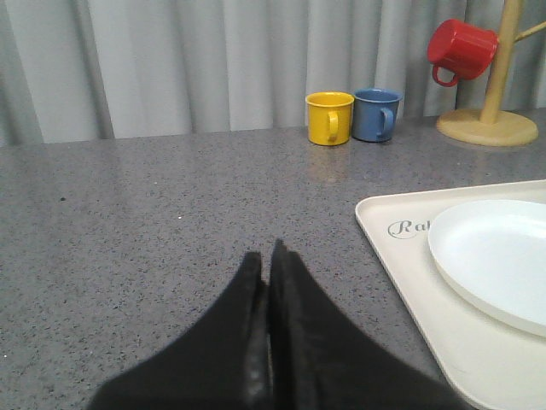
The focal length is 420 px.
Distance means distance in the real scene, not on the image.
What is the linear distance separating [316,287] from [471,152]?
23.57 inches

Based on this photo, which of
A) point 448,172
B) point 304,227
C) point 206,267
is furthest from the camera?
point 448,172

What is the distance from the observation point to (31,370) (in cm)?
30.7

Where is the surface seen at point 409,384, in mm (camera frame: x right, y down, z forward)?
(20, 29, 61)

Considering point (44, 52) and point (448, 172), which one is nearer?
point (448, 172)

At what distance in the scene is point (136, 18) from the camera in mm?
637

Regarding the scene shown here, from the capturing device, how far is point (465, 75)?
62.7 centimetres

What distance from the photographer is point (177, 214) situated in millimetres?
492

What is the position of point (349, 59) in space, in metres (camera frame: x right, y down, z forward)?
(0.128, -0.214, 0.711)

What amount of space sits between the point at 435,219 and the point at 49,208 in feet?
1.464

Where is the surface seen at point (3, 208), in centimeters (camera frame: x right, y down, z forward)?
(-33.2, 2.8, 51.9)

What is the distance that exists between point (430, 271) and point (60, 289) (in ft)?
1.107

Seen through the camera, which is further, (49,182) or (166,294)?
(49,182)

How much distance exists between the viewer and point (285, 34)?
690 mm

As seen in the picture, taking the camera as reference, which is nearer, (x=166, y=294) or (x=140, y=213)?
(x=166, y=294)

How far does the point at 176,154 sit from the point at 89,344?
37.0cm

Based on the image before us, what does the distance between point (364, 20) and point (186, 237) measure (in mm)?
473

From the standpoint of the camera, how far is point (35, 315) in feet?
1.165

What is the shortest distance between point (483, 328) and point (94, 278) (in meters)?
0.337

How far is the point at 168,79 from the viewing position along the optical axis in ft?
2.238

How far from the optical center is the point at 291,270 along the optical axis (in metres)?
0.104

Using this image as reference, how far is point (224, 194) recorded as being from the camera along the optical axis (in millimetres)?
532

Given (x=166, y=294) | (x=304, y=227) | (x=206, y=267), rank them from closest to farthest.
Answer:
(x=166, y=294), (x=206, y=267), (x=304, y=227)
